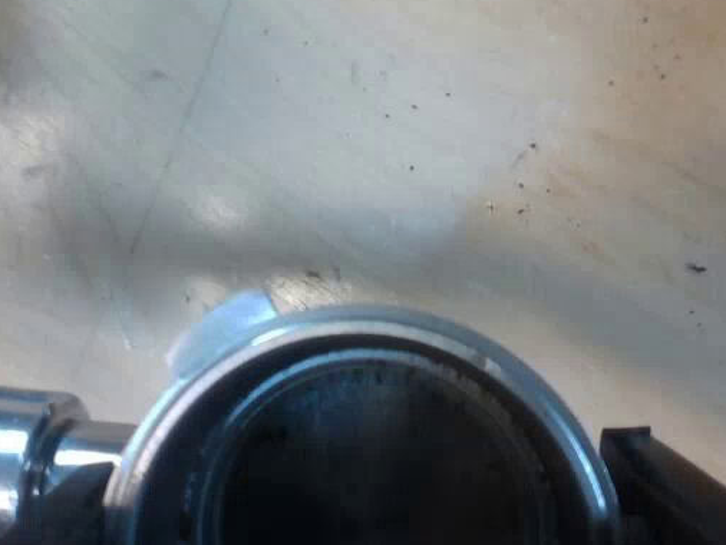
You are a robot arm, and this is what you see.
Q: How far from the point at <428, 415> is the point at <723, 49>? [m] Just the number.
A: 0.153
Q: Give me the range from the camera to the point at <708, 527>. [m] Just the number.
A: 0.085
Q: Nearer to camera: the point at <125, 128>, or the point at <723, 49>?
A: point at <723, 49>
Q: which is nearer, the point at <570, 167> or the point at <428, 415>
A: point at <428, 415>
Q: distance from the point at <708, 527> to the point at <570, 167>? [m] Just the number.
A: 0.158
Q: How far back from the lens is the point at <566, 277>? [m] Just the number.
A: 0.236
